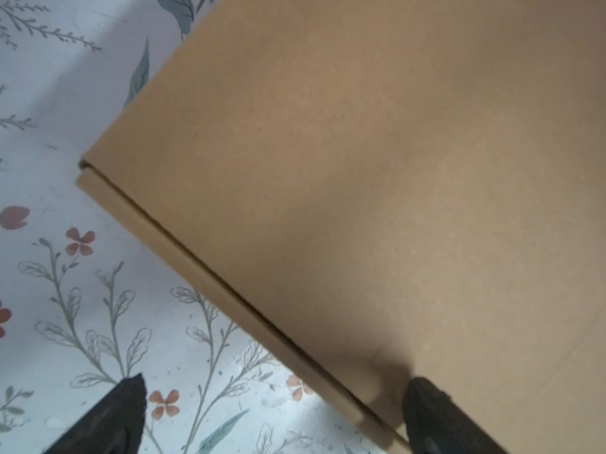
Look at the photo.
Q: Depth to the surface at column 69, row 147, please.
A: 0.114 meters.
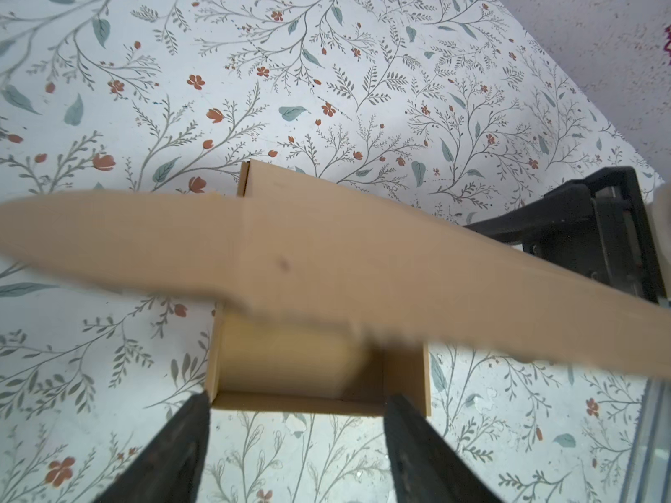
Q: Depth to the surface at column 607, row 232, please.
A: 0.179 meters.
